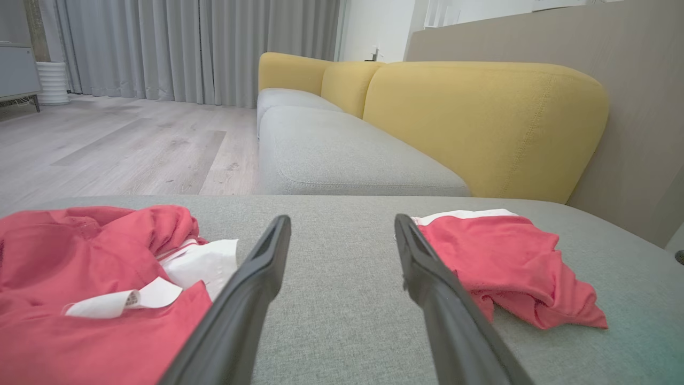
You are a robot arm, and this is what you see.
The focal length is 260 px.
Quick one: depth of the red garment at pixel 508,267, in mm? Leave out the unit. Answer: 223
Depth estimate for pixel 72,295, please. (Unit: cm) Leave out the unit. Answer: 14.8
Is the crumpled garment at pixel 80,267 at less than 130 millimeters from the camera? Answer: no
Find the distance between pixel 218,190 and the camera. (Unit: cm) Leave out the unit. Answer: 118.7
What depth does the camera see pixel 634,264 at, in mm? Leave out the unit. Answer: 362
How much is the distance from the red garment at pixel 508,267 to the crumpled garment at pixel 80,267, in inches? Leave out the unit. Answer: 13.0
